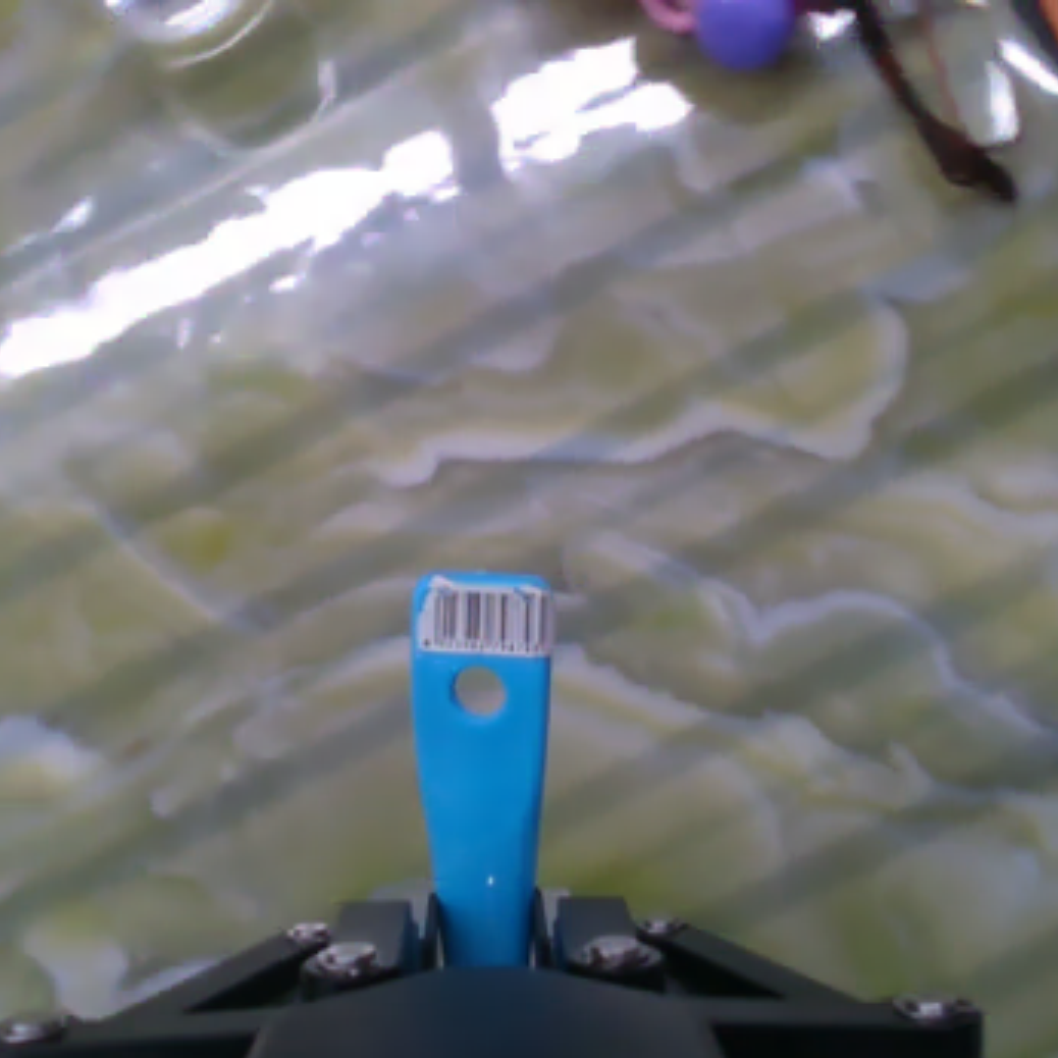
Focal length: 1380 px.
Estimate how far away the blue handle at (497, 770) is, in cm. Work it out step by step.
Real size ~ 1.4 cm
Edge pixels: (420, 770), (542, 770)
Apparent size = 542 - 420 = 122 px
Depth = focal length * real size / apparent size = 1380 * 1.4 / 122 = 15.8 cm
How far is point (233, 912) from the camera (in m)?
0.352
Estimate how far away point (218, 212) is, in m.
0.375
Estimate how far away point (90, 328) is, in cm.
37.5
